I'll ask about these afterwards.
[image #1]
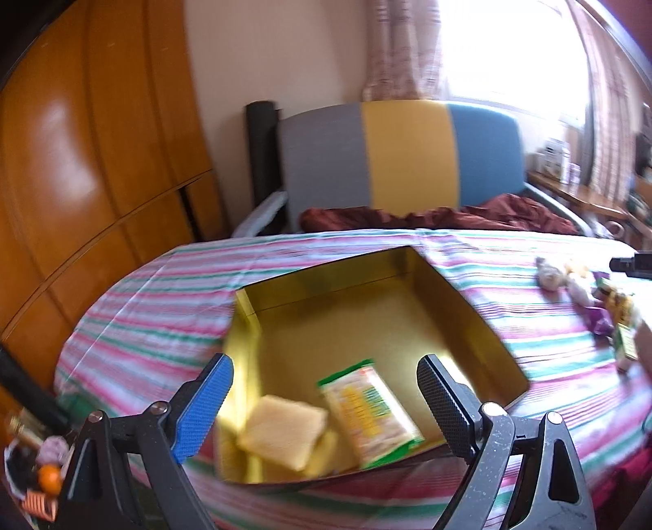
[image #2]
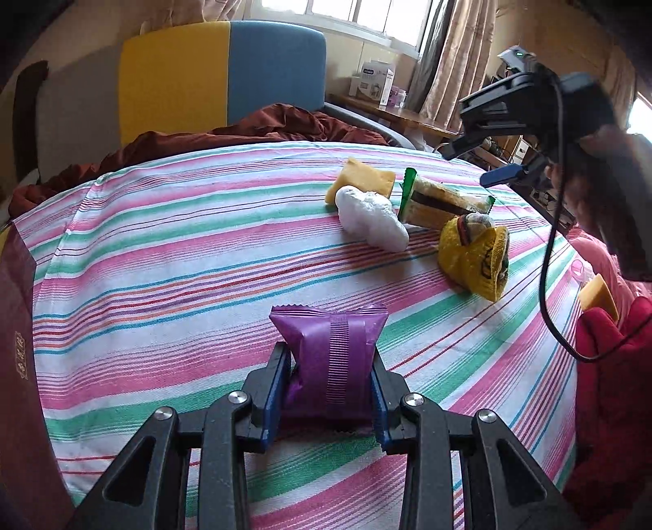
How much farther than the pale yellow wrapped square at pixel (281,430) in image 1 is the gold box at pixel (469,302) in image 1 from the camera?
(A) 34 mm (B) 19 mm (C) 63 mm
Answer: C
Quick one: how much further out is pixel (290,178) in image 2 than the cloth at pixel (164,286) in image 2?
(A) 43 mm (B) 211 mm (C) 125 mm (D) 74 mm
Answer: C
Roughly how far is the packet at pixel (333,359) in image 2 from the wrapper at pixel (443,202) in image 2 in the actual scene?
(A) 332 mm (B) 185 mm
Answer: B
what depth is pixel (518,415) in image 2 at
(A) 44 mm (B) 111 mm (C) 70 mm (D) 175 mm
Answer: B
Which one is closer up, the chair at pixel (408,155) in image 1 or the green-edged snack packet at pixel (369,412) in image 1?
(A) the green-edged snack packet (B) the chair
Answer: A
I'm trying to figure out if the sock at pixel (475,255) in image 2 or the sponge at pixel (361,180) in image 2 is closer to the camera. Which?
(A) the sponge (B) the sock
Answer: B
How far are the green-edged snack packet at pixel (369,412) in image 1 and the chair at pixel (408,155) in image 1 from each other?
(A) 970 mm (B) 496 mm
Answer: A
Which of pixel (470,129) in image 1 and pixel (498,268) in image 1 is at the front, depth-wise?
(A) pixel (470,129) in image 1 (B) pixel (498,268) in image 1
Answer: B
